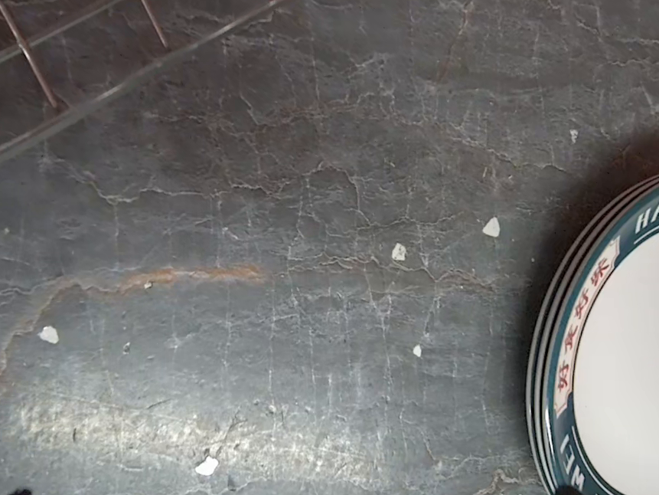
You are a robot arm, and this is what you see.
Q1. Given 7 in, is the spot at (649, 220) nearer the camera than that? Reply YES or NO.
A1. NO.

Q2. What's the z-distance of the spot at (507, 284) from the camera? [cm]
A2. The camera is 25.3 cm from the spot at (507, 284).

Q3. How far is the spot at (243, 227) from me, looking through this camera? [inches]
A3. 8.0 in or so.

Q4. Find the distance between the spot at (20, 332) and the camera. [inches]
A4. Close to 7.1 in.

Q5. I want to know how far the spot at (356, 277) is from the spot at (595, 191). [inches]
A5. Looks like 5.2 in.

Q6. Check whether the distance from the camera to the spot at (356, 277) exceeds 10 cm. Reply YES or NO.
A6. YES.

